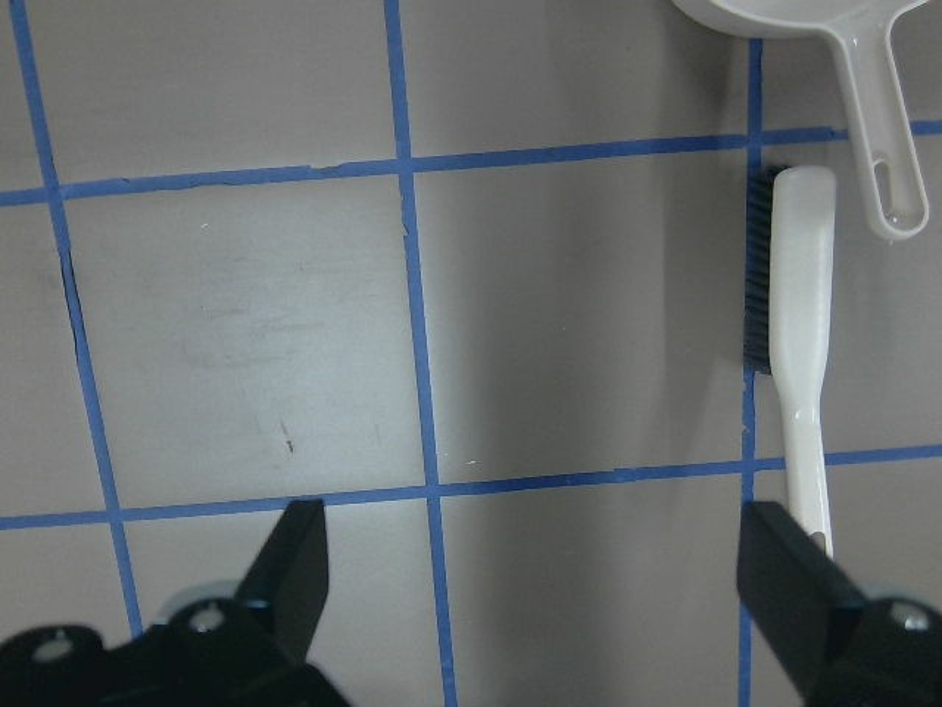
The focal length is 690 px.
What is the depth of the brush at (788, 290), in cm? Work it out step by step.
True size ≈ 21.0 cm
Endpoints: (787, 492), (790, 168)
Size in pixels = √((790 − 787)² + (492 − 168)²) = 324 px
Depth = focal length × true size ÷ size in pixels = 690 × 21.0 ÷ 324 = 44.7 cm
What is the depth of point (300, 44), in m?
0.453
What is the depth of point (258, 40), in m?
0.452
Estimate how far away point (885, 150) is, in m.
0.397
